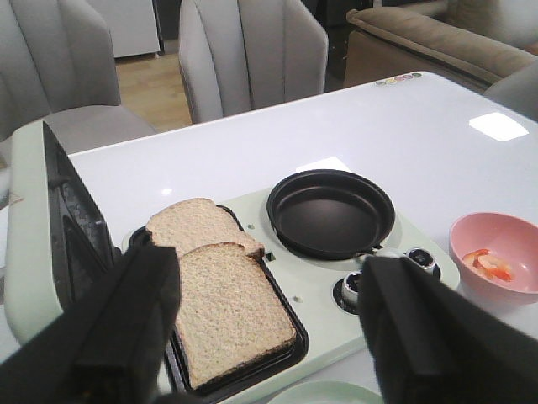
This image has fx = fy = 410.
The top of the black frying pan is seventy-nine millimetres above the table.
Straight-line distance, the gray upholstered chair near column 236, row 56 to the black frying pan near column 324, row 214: nine hundred seven millimetres.
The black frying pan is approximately one hundred sixty-two millimetres in width.
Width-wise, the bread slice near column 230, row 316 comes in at one hundred two millimetres.
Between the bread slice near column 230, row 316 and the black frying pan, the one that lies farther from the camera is the black frying pan.
